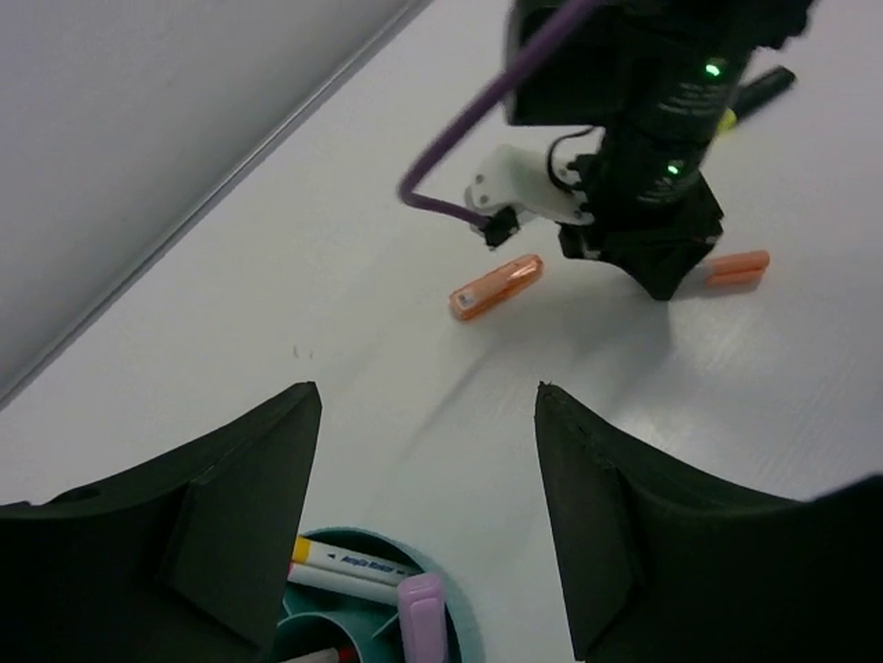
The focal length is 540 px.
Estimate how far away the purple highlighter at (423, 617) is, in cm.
26.4
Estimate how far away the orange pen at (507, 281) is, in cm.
45.2
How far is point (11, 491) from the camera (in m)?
0.487
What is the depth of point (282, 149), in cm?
61.4
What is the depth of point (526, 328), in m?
0.440
